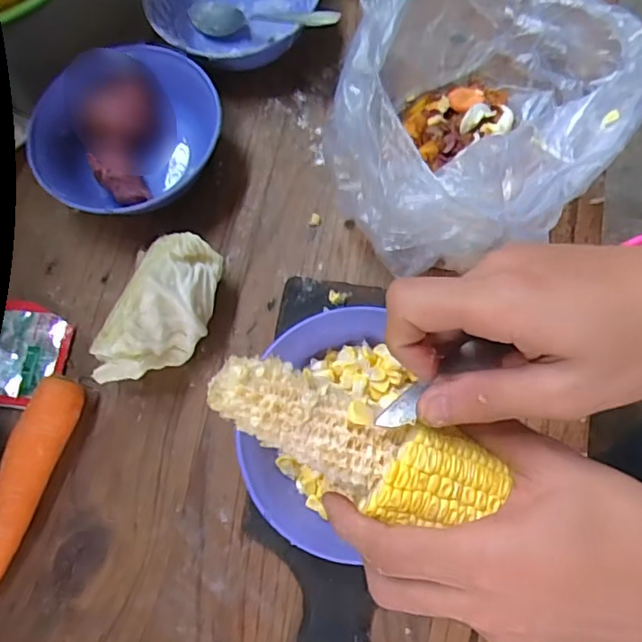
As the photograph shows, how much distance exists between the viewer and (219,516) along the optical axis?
382mm

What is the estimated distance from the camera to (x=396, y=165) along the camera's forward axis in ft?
1.05

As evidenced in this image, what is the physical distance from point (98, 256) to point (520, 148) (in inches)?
13.07

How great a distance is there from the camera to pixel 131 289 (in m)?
0.38

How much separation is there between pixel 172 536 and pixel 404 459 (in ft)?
0.72

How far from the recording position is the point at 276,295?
43.7 centimetres

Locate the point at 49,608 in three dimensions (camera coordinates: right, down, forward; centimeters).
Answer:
(-18.3, 19.4, 38.0)

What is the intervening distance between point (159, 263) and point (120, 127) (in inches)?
6.95

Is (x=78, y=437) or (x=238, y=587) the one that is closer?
(x=238, y=587)

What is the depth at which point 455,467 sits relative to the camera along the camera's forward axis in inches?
9.44

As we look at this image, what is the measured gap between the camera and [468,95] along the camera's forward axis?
447mm

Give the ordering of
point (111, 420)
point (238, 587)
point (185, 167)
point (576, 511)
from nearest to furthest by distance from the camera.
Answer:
1. point (576, 511)
2. point (238, 587)
3. point (111, 420)
4. point (185, 167)

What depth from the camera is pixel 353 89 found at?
1.123 ft

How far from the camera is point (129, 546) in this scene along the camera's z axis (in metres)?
0.38

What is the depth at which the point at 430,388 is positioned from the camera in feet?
0.76

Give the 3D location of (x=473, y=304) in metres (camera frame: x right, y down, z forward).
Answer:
(0.057, -0.006, 0.209)

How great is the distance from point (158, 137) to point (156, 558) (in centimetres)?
34.2

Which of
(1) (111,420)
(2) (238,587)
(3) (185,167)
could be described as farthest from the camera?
(3) (185,167)

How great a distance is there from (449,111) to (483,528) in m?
0.34

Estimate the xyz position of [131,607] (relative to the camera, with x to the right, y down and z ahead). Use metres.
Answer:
(-0.125, 0.189, 0.372)

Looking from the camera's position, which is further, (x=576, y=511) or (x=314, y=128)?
(x=314, y=128)

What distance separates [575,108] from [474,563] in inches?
12.07

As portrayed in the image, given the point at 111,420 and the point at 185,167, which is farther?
the point at 185,167
